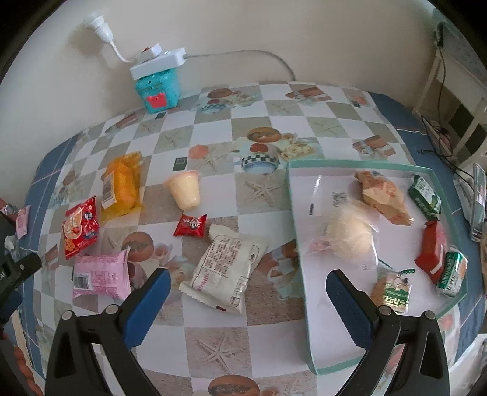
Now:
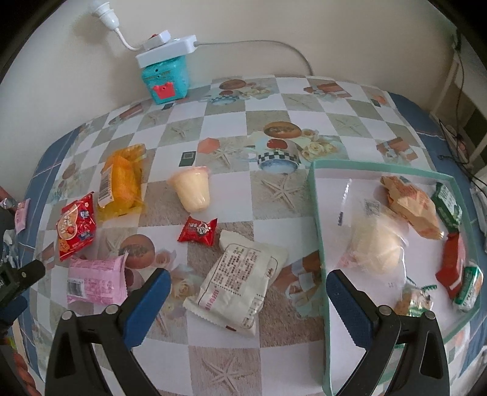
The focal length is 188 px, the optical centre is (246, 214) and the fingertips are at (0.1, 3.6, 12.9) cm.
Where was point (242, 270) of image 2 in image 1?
[228, 256]
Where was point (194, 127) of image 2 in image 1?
[185, 135]
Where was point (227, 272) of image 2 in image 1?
[216, 258]
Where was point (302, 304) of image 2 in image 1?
[282, 286]
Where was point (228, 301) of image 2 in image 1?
[217, 283]
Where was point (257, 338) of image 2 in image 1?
[244, 317]
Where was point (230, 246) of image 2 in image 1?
[218, 237]
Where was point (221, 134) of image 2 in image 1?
[209, 141]
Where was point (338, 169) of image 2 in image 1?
[313, 168]
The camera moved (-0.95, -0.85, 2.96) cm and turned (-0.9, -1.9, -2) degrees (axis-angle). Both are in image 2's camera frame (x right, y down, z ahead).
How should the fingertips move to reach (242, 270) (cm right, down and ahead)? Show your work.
Match in image 1: (228, 256)
Lens distortion: small
Corrected for the turn = (228, 256) rotated by (0.9, 1.9, 2) degrees = (233, 252)
Disparity in y = 252 - 270 = -18 px
Pixels from centre = 252 - 214 = 38 px
Depth = (focal length * move down - pixels from centre * move ahead) / disparity = (188 * (-0.85) - 38 * 2.96) / (-18) = (-159.8 - 112.48) / (-18) = -272.28 / (-18) = 15.1 cm
Right of the camera: about -0.3 cm
Down from the camera: about 4.7 cm
Offset = (right, down, depth) - fingertips = (-0.3, 4.7, 15.1) - (0.1, 3.6, 12.9) = (-0.4, 1.1, 2.2) cm
Between the fingers? no
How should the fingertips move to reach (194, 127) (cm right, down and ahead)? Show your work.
Match in image 1: (185, 135)
Lens distortion: too large to triangulate
Depth by eye: about 25.3 cm
Right of the camera: about -7.9 cm
Down from the camera: about -13.1 cm
Offset = (right, down, depth) - fingertips = (-7.9, -13.1, 25.3) - (0.1, 3.6, 12.9) = (-8.0, -16.7, 12.4) cm
Between the fingers? no
